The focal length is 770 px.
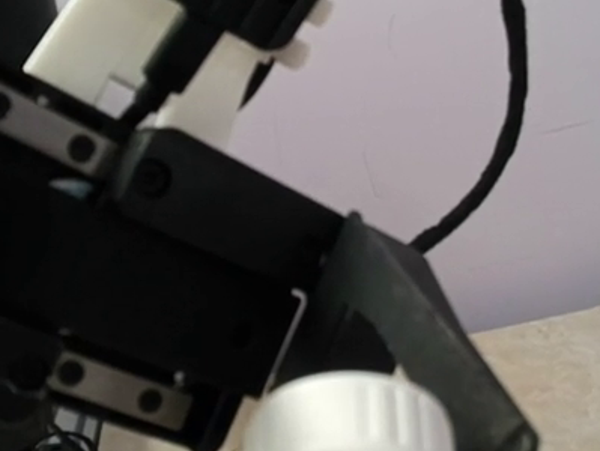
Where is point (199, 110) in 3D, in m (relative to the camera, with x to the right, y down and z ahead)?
(-0.023, -0.026, 0.170)

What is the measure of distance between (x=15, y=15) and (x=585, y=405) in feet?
1.740

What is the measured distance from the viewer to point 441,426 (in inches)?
3.88

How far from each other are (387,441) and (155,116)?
0.104 m

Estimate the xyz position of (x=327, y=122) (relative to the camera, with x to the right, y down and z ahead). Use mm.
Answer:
(25, -94, 695)

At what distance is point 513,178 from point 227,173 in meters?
0.622

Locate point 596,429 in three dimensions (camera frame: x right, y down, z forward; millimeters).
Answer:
(226, 158, 555)

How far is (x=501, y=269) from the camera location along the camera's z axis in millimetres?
769

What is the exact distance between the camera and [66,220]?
0.504 ft

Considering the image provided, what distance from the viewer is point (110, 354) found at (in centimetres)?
16.8

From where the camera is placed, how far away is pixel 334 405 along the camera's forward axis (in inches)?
3.77

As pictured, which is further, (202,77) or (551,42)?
(551,42)

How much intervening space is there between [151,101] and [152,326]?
5.0 centimetres

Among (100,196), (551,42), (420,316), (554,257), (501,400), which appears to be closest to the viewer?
(501,400)

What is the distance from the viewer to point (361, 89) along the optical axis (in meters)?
0.689

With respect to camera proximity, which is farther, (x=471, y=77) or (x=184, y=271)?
(x=471, y=77)

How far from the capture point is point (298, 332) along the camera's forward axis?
17.9 cm

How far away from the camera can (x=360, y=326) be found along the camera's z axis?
0.163 metres

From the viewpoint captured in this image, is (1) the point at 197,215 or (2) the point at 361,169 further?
(2) the point at 361,169

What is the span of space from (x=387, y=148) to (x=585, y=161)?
0.690 feet

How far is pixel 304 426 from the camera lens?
0.095m

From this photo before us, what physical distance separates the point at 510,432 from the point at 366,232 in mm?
66

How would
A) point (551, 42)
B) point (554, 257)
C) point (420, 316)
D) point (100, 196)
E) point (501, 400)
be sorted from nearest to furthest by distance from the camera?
point (501, 400) < point (420, 316) < point (100, 196) < point (551, 42) < point (554, 257)
